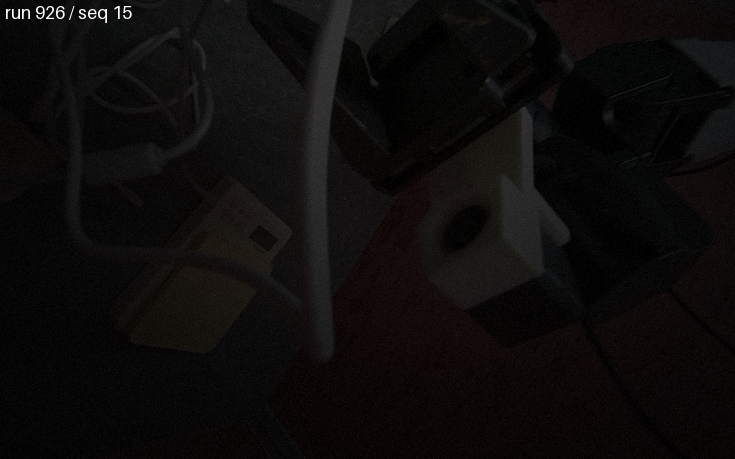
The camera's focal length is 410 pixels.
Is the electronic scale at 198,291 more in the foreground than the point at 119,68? no
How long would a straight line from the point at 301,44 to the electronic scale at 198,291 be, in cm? 33.5 centimeters
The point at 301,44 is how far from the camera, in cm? 15.9 centimeters
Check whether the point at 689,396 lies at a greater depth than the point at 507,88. yes
